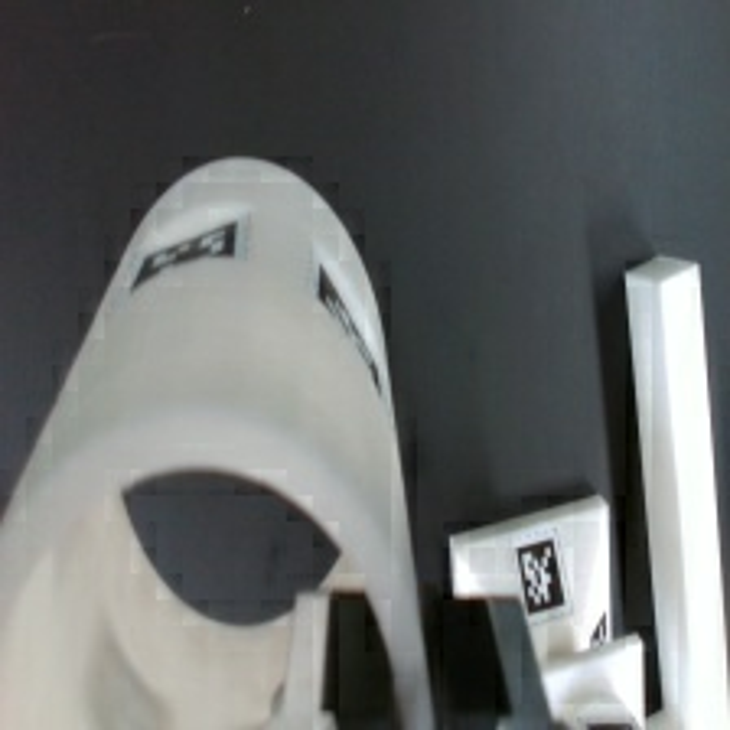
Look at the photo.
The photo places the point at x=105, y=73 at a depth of 9.5 inches.
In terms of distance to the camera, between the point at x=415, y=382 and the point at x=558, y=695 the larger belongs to the point at x=415, y=382.
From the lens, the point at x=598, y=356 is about 11.2 inches away.
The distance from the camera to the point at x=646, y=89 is 10.7 inches.
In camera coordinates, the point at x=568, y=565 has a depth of 10.8 inches.
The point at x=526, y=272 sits 10.8 inches from the camera.
